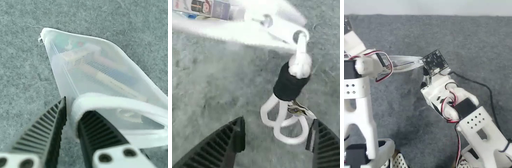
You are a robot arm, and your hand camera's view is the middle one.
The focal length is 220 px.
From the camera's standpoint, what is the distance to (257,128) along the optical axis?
0.820 feet

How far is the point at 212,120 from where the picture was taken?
257mm

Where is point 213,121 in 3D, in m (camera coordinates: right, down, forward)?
(-0.050, 0.044, 0.257)

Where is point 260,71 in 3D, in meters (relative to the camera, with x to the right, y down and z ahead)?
(0.006, -0.017, 0.291)

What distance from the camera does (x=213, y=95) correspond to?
27.6 centimetres

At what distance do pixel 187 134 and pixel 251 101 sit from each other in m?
0.083

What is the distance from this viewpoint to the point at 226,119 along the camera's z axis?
0.842 ft

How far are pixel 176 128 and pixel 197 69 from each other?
0.082m

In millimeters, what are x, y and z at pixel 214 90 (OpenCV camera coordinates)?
(-52, 9, 280)

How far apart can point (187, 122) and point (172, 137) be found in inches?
0.88

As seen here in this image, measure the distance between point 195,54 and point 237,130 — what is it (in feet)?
0.696

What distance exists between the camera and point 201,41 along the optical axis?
31.7 centimetres

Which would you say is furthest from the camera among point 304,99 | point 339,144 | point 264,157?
point 304,99

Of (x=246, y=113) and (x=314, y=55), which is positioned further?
(x=314, y=55)

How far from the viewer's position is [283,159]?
23.3cm

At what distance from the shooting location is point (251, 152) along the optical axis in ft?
0.781

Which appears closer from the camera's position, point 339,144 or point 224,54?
point 339,144

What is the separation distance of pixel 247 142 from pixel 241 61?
0.367 feet

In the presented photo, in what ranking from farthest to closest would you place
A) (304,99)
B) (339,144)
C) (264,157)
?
(304,99) > (264,157) > (339,144)

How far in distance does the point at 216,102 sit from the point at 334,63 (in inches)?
6.46

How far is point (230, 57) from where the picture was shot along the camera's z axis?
304 millimetres

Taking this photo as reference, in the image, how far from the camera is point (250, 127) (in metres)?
0.251

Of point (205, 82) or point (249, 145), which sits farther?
point (205, 82)
